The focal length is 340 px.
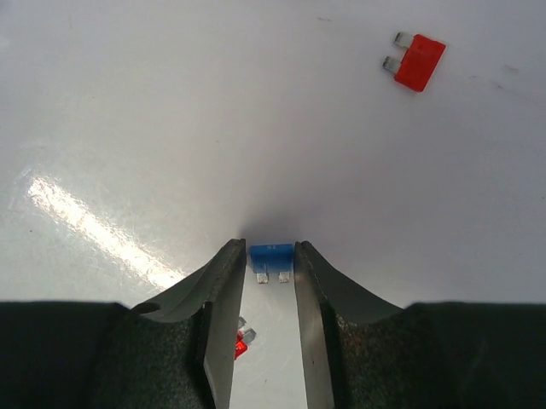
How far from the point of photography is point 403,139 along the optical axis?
14.1 centimetres

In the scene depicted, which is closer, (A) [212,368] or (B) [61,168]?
(A) [212,368]

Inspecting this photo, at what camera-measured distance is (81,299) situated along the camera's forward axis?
0.536 feet

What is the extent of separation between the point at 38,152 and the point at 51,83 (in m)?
0.029

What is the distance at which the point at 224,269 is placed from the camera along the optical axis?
4.03 inches

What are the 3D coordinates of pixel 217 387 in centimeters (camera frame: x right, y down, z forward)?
(-1.3, 4.2, 7.7)

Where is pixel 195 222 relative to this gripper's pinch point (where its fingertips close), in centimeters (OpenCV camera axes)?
(-3.0, -1.1, 0.1)

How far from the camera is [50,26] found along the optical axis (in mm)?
128

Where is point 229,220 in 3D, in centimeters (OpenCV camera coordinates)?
(-2.0, 0.6, 15.0)

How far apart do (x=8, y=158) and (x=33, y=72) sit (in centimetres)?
3.8

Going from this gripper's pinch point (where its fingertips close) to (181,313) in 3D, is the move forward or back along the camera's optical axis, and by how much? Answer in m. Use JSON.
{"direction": "back", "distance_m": 0.082}

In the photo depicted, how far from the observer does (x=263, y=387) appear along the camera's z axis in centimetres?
17.5

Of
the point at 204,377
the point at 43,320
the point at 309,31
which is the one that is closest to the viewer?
the point at 43,320

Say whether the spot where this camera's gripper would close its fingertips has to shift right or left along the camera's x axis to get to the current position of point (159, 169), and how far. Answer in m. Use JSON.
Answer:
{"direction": "left", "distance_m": 0.044}

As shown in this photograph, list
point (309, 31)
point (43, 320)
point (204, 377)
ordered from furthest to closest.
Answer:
point (309, 31) → point (204, 377) → point (43, 320)

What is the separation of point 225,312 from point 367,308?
36mm

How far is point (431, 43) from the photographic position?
129 mm

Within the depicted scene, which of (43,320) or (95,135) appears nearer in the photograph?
(43,320)

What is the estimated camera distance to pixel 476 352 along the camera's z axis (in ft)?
0.101

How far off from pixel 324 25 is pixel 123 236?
0.124 meters

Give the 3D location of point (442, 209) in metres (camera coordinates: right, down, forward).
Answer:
(0.075, 0.001, 0.150)

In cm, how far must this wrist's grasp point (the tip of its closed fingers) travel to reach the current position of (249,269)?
1.5

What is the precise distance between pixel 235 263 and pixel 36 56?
114 mm

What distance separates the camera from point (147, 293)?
6.25 inches

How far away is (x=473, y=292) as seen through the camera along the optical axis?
16.2 centimetres

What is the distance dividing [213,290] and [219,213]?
66mm
